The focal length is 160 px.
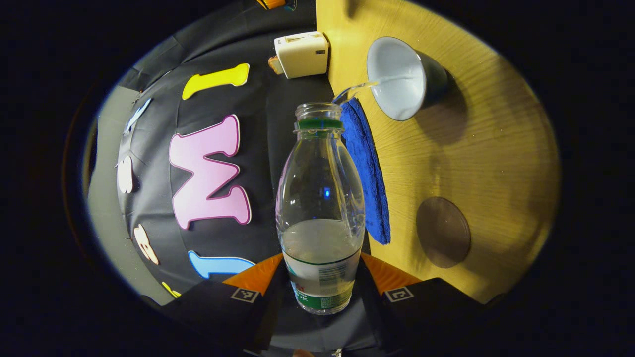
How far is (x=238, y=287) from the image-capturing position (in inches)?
2.61

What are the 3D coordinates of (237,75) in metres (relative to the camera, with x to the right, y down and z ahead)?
(-0.285, -0.431, 0.393)

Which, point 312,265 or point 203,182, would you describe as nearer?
point 312,265

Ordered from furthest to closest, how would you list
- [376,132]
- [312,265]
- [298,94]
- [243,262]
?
1. [298,94]
2. [243,262]
3. [376,132]
4. [312,265]

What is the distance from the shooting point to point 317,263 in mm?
86

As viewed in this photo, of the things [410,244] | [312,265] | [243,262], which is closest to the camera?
[312,265]

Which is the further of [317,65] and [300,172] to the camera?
[317,65]

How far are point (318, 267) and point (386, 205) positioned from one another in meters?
0.214

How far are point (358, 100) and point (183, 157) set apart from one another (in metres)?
0.532

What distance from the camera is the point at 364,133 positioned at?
284mm

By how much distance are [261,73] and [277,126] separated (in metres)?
0.271

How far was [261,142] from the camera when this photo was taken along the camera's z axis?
1.365ft

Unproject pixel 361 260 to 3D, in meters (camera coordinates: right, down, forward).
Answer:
(0.038, 0.076, 0.116)

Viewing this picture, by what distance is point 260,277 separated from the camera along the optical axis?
0.289ft

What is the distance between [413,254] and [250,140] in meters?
0.478

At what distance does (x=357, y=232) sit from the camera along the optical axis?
9.4cm

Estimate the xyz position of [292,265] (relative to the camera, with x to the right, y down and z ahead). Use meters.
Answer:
(-0.017, 0.065, 0.094)

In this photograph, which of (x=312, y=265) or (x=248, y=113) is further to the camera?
(x=248, y=113)

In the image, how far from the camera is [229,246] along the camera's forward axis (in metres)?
0.376

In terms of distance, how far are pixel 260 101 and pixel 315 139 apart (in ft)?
1.473

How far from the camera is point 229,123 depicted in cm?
39.6

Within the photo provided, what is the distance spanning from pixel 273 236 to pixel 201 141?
1.280 feet

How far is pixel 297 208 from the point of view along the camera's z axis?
8.8cm
